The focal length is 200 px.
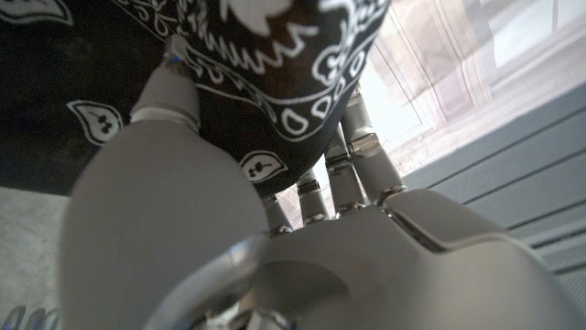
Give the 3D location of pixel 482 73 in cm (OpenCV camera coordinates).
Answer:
(41.5, -19.0, 43.7)

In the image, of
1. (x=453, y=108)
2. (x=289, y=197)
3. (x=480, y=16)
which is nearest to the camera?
(x=480, y=16)

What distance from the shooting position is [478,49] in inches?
15.86

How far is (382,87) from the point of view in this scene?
454 mm

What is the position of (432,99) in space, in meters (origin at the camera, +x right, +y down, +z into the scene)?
(0.336, -0.151, 0.475)

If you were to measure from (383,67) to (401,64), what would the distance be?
3.7cm

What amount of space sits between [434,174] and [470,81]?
1.910 feet

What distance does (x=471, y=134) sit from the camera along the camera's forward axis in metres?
0.545

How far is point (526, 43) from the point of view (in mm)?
400

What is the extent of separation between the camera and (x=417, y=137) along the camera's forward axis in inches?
21.86

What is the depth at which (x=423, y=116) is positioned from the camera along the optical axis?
0.507 m

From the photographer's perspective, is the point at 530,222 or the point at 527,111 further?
the point at 530,222

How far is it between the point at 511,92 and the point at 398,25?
1.058 ft

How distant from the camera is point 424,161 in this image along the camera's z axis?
0.611 m

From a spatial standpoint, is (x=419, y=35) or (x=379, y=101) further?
(x=379, y=101)

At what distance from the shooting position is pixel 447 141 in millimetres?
564

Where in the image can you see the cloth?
(265, 63)

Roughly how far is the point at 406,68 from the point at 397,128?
0.473 ft
